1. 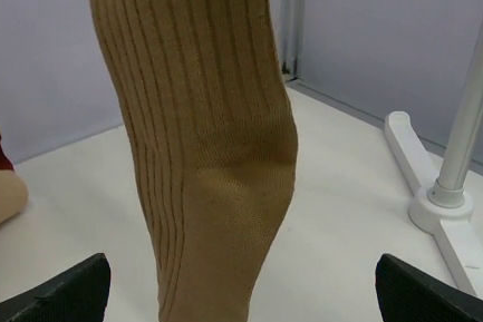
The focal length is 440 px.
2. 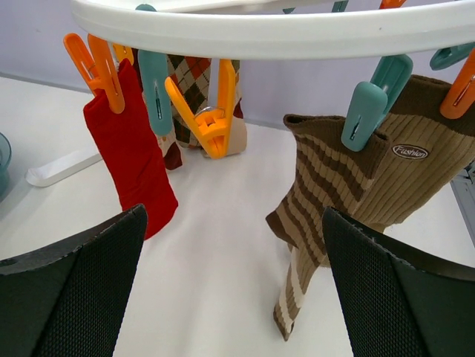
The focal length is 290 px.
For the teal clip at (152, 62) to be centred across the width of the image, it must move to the right.
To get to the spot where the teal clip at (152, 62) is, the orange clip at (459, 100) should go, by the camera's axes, 7 inches left, 0 inches up and 1 inch back.
